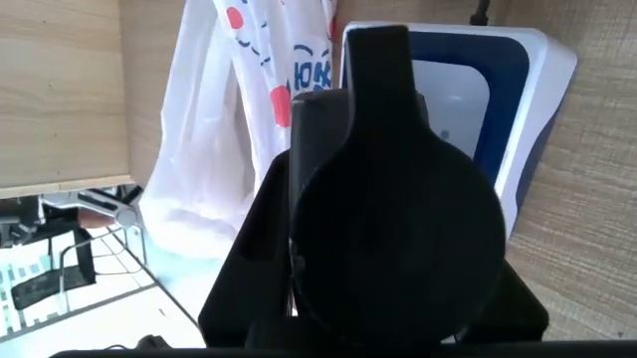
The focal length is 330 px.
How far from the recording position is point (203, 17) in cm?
32.7

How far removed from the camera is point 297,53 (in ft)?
0.651

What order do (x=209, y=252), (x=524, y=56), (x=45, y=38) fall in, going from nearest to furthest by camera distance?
(x=524, y=56)
(x=209, y=252)
(x=45, y=38)

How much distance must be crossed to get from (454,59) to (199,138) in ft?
0.934

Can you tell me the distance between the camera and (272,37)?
189 millimetres

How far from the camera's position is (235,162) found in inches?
13.72

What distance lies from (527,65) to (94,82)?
2.124 feet

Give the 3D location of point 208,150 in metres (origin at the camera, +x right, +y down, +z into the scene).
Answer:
(-0.116, -0.028, 0.348)

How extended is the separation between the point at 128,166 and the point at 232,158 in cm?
38.9

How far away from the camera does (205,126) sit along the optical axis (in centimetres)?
34.7

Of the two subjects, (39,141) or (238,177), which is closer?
(238,177)

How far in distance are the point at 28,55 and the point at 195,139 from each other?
0.349 m

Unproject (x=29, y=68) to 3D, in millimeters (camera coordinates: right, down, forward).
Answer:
(-430, -163, 482)

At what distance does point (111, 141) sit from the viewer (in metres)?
0.603

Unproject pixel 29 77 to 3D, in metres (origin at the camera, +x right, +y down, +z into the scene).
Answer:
(-0.434, -0.151, 0.487)

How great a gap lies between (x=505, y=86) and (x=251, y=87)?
0.136 metres

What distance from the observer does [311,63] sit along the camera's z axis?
8.10 inches

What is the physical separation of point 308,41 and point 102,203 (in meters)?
1.790

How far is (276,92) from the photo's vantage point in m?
0.198

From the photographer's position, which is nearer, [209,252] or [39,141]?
[209,252]

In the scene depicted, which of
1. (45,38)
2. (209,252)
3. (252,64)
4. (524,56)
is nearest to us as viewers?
(524,56)

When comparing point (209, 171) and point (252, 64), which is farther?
point (209, 171)

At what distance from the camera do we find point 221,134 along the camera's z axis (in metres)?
0.345
